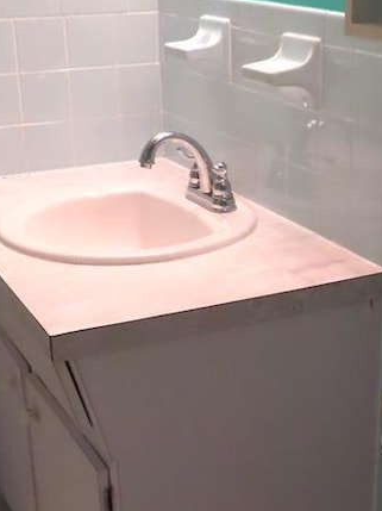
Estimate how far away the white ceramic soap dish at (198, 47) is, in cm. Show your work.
Endpoints: (163, 47), (231, 47)
Actual size ~ 13.5 cm
Size in pixels = 231 - 163 = 68 px
Focal length ~ 980 px
Depth = focal length * actual size / size in pixels = 980 * 13.5 / 68 = 194.6 cm
